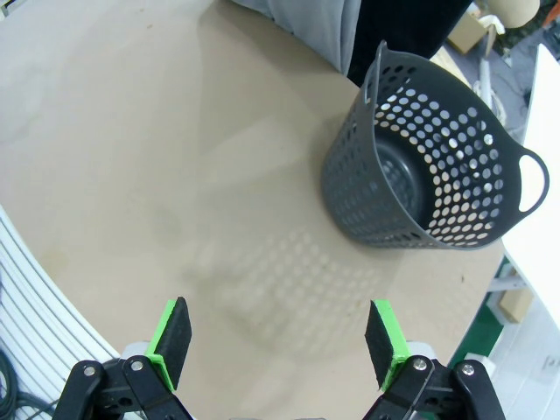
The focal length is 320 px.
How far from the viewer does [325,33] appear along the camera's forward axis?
476mm

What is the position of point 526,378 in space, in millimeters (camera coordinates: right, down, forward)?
(1145, 740, 1006)

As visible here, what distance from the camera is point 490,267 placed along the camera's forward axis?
538mm

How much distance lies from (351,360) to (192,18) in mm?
658

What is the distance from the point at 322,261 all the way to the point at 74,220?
14.54 inches

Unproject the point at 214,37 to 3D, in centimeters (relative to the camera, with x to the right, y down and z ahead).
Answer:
(-11.9, -33.2, 50.3)

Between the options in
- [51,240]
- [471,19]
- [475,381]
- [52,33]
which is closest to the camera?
[475,381]

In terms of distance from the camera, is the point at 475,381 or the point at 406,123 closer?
the point at 475,381

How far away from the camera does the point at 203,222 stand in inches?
17.01

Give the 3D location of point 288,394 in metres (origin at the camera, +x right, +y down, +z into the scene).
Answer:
(0.012, 0.252, 0.408)

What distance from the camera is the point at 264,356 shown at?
413 millimetres

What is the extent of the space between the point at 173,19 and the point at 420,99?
462mm

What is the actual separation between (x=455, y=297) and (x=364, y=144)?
1.262 ft

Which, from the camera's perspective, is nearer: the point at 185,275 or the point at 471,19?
the point at 185,275

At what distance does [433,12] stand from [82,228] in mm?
624

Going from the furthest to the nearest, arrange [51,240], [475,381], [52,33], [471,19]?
[471,19], [52,33], [51,240], [475,381]

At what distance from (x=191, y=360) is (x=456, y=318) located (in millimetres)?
456

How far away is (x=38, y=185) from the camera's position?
0.381 m

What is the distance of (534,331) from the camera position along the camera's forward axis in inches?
45.64

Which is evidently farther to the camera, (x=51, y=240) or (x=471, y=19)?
(x=471, y=19)

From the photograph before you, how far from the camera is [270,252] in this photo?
44.5 cm

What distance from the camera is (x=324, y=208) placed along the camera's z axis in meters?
0.478

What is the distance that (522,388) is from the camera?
3.209 ft
